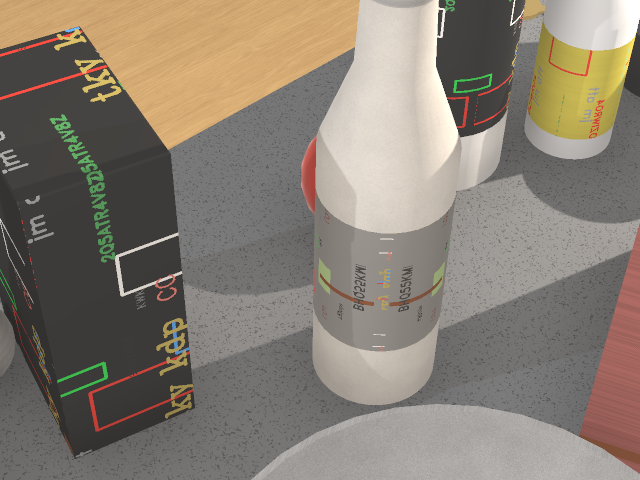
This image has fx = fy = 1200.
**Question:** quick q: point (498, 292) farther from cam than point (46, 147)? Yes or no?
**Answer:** Yes

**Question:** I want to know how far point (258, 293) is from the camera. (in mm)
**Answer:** 621 millimeters

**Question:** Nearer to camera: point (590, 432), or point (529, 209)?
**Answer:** Point (590, 432)

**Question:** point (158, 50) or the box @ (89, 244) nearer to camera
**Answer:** The box @ (89, 244)

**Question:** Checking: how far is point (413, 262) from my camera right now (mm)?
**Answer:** 506 millimeters

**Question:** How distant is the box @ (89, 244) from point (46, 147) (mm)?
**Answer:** 41 millimeters

